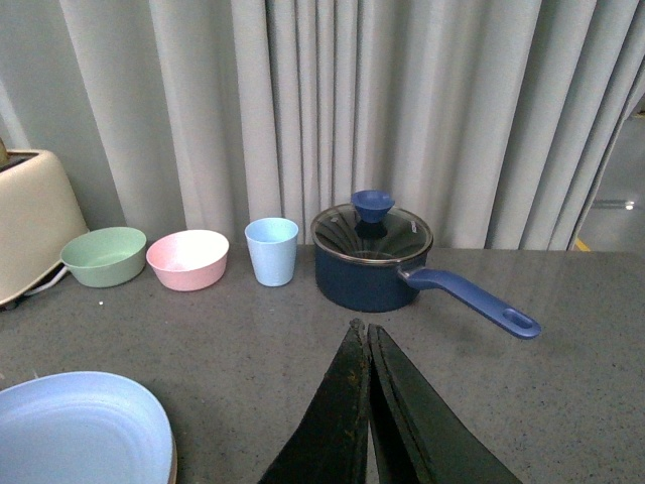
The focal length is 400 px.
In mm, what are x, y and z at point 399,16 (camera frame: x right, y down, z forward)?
(105, -315, 545)

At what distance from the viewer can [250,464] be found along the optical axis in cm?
35.2

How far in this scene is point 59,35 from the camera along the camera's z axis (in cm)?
55.3

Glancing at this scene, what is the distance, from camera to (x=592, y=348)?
1.606ft

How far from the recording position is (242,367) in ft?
1.491

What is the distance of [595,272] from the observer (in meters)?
0.636

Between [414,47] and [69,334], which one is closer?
[69,334]

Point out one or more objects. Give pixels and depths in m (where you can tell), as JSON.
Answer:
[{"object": "blue plate", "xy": [81, 429], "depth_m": 0.368}, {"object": "saucepan", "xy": [373, 258]}]

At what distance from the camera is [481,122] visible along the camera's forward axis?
0.603 meters

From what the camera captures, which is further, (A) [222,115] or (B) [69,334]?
(A) [222,115]

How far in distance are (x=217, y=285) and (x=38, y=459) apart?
0.291 metres

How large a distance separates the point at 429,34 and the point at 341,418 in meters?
0.586

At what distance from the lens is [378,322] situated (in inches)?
20.73

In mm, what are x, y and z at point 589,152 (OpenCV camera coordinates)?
(396, -140, 591)

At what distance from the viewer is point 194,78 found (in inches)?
21.52

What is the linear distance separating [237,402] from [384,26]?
504 millimetres

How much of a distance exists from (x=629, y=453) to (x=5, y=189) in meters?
0.760

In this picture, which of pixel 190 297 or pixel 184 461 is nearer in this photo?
pixel 184 461
